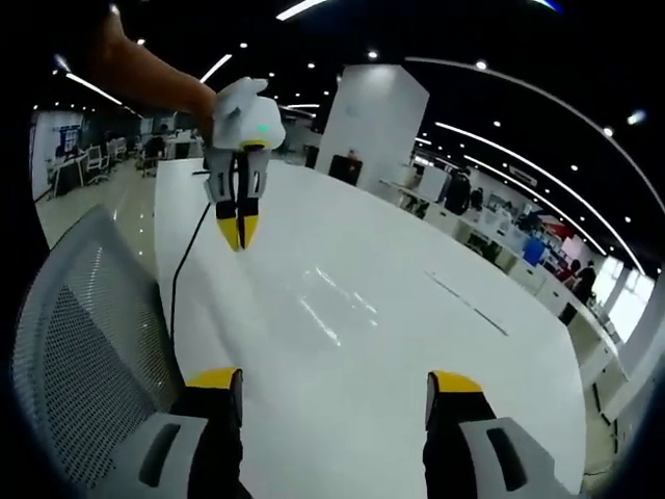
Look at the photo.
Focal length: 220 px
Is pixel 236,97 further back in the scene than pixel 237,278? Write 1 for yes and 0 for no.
0
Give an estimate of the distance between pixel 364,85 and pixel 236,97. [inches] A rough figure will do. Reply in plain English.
Just about 111 inches.
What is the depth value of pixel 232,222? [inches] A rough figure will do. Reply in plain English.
About 10 inches from the camera.
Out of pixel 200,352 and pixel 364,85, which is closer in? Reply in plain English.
Pixel 200,352 is nearer the lens.
